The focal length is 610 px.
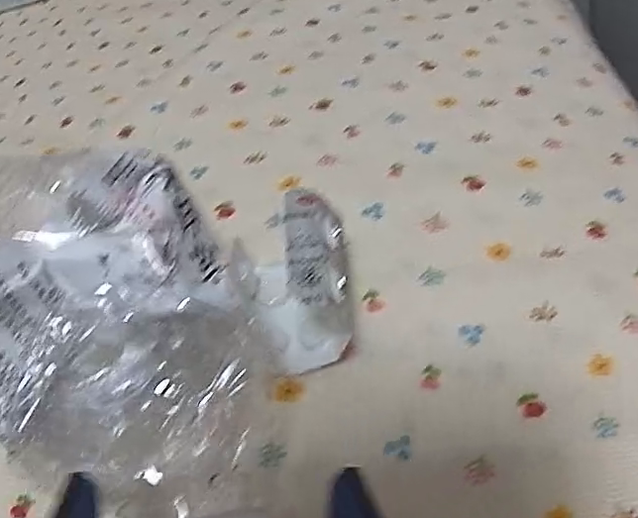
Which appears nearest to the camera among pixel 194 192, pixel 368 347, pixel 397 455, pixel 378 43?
pixel 397 455

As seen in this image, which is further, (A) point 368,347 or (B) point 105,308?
(A) point 368,347

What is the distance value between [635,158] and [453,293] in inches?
4.24

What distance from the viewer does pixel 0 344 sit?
0.389ft

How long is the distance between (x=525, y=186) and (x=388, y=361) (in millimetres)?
89

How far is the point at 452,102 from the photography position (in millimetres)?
252

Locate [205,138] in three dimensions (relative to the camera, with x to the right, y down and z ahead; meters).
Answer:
(-0.047, -0.052, 0.254)

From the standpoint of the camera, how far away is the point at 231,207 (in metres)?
0.220

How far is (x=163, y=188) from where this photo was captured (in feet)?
0.437

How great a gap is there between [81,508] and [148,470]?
0.028 meters

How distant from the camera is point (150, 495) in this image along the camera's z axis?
0.122 metres

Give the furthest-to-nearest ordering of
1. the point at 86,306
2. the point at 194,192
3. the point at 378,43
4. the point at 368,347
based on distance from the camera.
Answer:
the point at 378,43 > the point at 194,192 > the point at 368,347 > the point at 86,306

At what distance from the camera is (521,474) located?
0.140 metres

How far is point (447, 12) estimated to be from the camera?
1.033 feet

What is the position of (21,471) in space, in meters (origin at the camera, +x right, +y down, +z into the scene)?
(-0.085, 0.061, 0.152)

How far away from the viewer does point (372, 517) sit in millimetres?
95

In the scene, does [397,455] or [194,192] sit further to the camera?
[194,192]

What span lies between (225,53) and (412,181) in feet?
0.471

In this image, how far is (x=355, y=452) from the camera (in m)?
0.150

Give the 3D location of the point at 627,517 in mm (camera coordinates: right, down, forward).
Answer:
(80, 60, 128)

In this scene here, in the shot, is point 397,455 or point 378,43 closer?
point 397,455

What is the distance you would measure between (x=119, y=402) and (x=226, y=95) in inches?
7.37

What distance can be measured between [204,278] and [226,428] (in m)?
0.034
